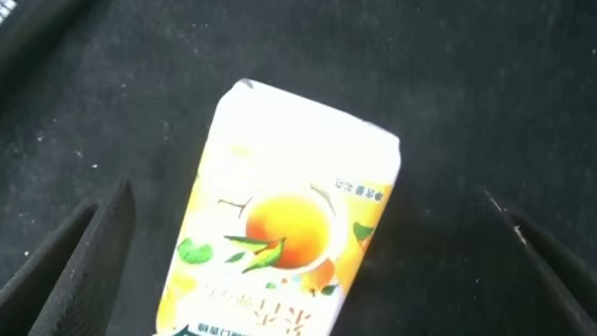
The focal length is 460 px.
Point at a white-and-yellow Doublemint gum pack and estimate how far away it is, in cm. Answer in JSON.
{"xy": [276, 294], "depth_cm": 10.4}
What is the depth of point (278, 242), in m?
0.100
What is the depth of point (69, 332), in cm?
8.6
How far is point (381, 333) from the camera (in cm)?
15.2
